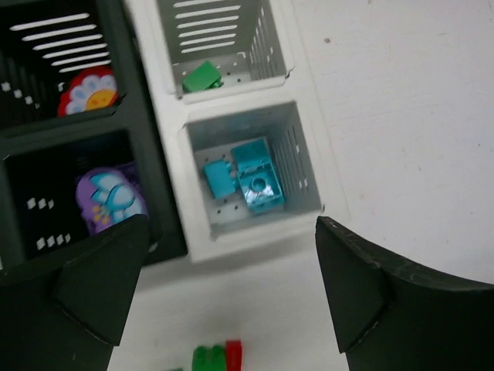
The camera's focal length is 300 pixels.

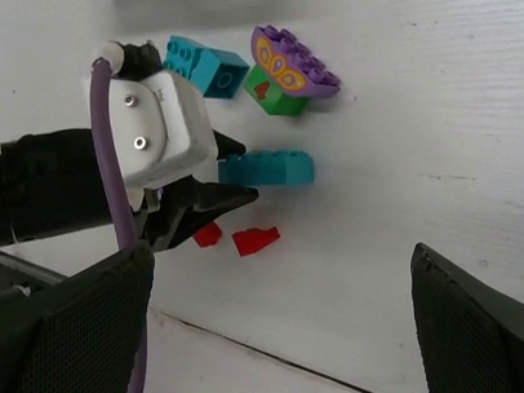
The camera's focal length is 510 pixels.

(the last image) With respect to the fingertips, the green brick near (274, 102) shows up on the left side of the frame.
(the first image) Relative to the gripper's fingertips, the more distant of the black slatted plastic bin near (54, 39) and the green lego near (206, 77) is the black slatted plastic bin.
